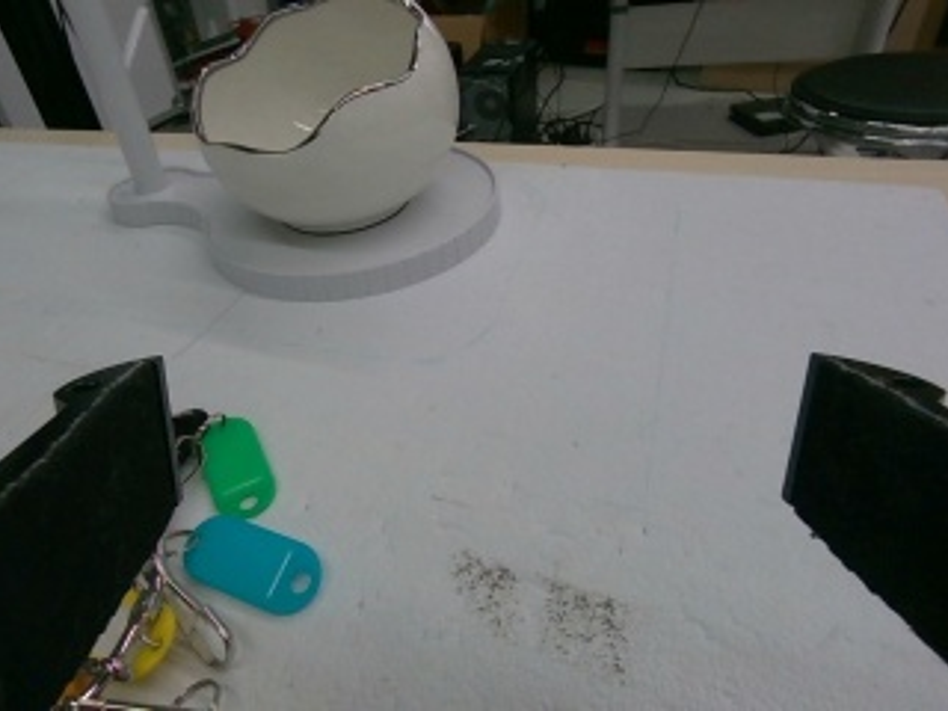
Need the farther of the green tag at (235, 466) and the blue tag at (247, 561) from the camera.
=> green tag
What's the actual width across the blue tag at (247, 561)? [m] Just the number.
=> 0.020
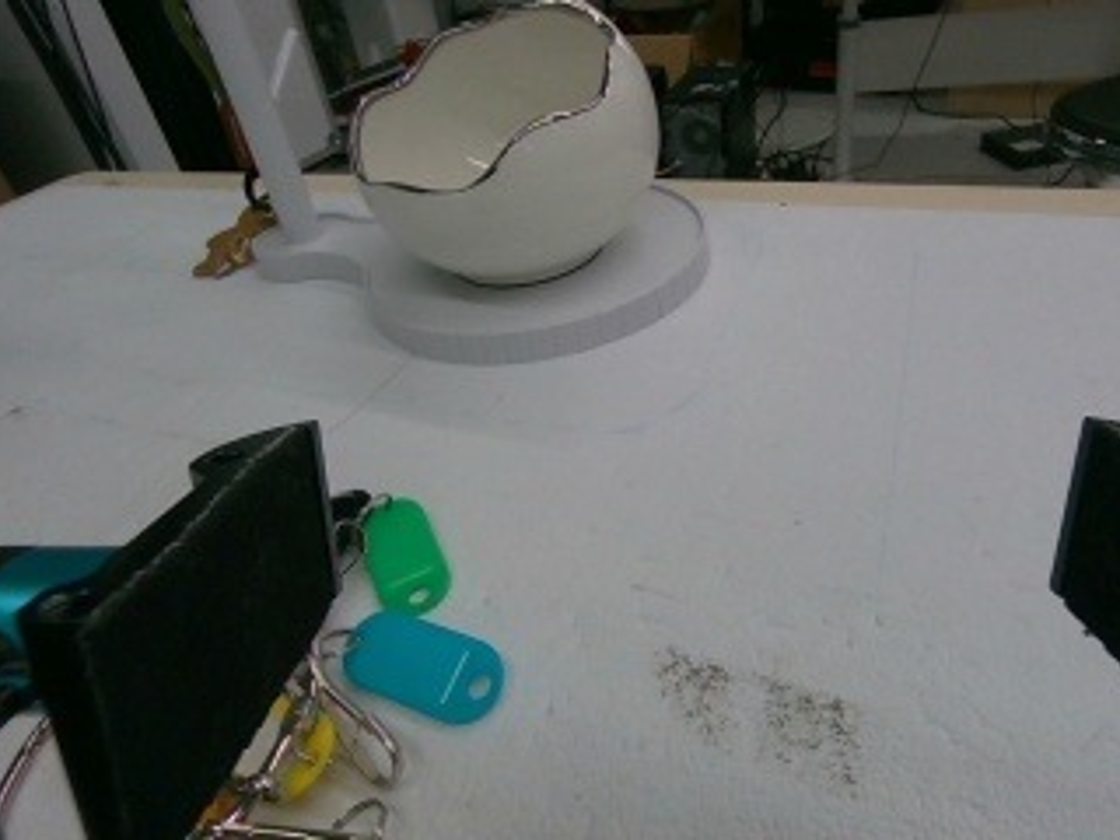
Need the farther of the blue tag at (414, 659) and the green tag at (404, 551) from the camera.
=> green tag
